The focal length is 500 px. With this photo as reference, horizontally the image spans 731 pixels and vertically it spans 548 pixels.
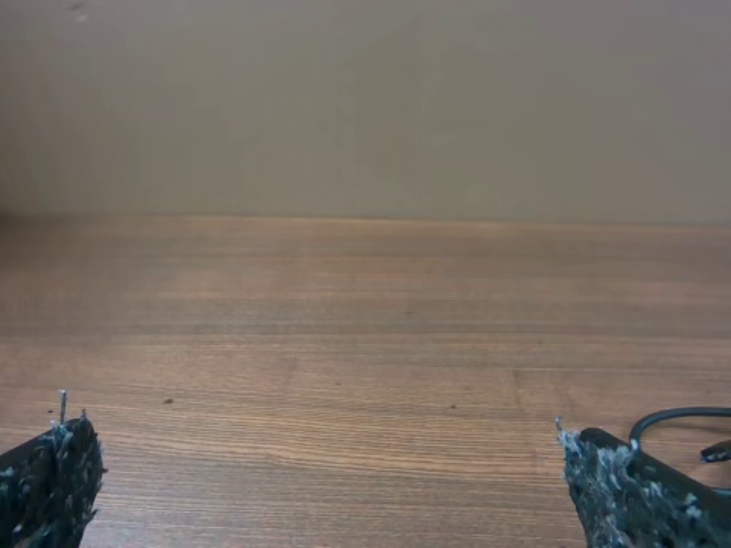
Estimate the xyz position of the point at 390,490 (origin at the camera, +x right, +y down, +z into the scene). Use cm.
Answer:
(1.4, 12.5, 28.4)

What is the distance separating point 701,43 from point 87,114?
69.0 cm

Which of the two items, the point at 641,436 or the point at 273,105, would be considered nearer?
the point at 641,436

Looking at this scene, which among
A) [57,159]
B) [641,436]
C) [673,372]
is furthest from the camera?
[57,159]

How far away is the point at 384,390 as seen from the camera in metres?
0.356

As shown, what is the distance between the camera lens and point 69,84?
1.873ft

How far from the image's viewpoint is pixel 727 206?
0.598 meters

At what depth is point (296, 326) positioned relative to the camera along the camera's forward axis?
425 mm

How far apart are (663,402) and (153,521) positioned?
0.337 m

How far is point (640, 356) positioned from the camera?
39.3cm

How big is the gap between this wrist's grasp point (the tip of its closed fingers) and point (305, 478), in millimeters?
215

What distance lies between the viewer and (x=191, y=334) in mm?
412

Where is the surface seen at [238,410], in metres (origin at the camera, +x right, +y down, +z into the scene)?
(-0.088, 0.094, 0.337)

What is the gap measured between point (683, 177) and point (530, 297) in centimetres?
27.7

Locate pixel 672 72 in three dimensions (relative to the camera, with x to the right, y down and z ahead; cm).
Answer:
(32.3, -21.3, 53.2)

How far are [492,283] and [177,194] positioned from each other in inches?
16.17

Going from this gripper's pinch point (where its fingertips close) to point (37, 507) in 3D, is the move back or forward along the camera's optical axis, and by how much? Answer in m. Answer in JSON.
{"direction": "back", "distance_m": 0.020}

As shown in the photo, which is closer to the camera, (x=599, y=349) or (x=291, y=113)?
(x=599, y=349)

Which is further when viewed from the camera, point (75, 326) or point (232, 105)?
point (232, 105)

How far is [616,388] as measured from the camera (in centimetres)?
36.1

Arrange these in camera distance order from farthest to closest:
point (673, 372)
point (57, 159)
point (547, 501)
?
1. point (57, 159)
2. point (673, 372)
3. point (547, 501)

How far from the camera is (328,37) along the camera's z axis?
0.534 metres

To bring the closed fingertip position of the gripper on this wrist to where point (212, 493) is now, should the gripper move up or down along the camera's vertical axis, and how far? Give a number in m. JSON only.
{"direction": "down", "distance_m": 0.093}

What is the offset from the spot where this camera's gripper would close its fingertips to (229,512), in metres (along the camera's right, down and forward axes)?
(-0.070, 0.098, 0.174)

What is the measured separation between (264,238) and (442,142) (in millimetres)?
237

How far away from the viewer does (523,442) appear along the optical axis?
316mm

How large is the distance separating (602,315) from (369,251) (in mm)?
238
